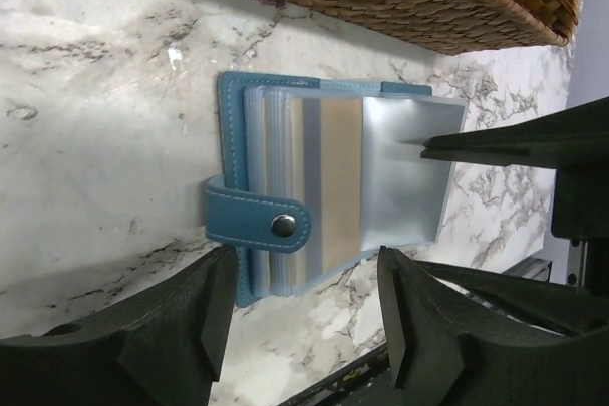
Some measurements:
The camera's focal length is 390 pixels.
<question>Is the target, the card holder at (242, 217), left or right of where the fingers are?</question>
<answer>Left</answer>
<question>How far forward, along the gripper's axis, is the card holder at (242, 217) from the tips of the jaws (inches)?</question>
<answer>0.5 in</answer>
